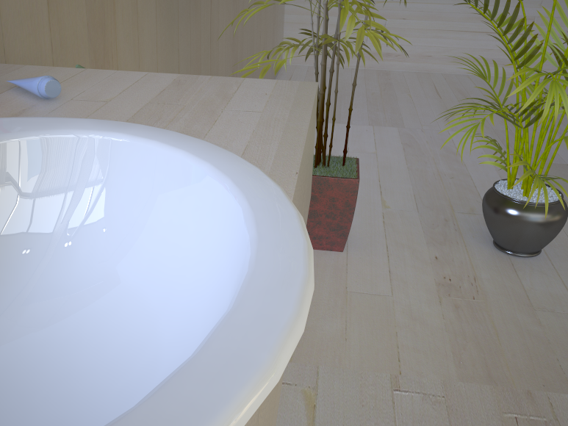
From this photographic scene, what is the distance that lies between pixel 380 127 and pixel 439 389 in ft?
6.86

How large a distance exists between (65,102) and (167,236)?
0.95 ft

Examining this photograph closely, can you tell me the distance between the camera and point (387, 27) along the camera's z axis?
5.94 meters

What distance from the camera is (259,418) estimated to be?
379 mm

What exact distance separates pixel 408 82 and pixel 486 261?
3.78 metres

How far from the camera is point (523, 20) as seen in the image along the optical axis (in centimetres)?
180

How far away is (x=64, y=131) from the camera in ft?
2.07

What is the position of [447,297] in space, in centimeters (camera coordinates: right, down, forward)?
(47, 24, 191)

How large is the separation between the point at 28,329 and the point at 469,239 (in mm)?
1895

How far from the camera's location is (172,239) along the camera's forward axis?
0.57m

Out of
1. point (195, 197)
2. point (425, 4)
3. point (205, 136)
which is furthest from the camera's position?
point (425, 4)

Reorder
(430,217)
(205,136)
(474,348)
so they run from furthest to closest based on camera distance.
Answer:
1. (430,217)
2. (474,348)
3. (205,136)

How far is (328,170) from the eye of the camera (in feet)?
6.72

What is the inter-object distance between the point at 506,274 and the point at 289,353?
1847 mm

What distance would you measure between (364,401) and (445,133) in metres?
2.18

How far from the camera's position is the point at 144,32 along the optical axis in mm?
1805

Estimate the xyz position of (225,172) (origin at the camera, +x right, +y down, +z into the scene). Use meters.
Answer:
(-0.05, -0.03, 0.54)

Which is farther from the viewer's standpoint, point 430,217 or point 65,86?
point 430,217

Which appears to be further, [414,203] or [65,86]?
[414,203]

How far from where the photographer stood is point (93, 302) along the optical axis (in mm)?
583

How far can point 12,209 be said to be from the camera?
0.62 metres

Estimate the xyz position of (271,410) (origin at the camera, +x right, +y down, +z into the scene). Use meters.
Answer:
(-0.01, 0.14, 0.48)

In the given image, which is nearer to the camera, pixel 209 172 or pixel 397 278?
pixel 209 172
